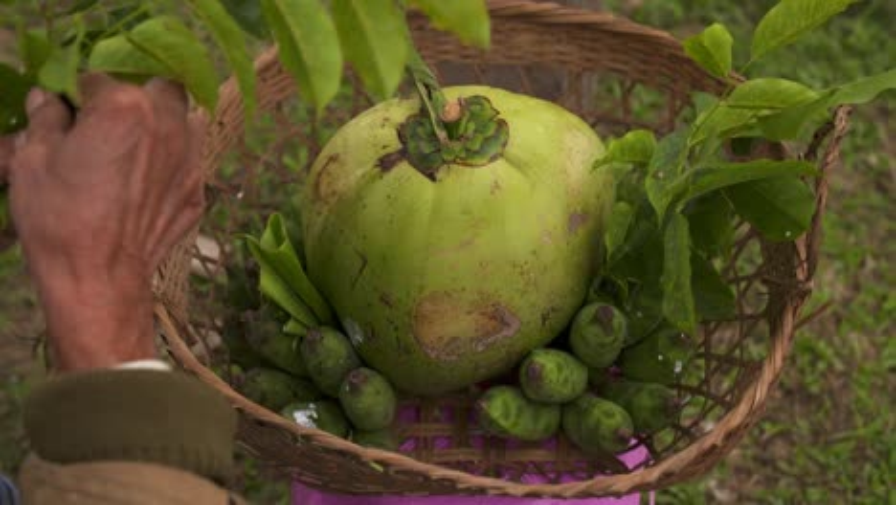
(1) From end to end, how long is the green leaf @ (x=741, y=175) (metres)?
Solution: 0.09 m.
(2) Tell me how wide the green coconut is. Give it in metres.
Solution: 0.18 m.
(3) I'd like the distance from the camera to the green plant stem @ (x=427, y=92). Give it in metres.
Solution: 1.25 m.
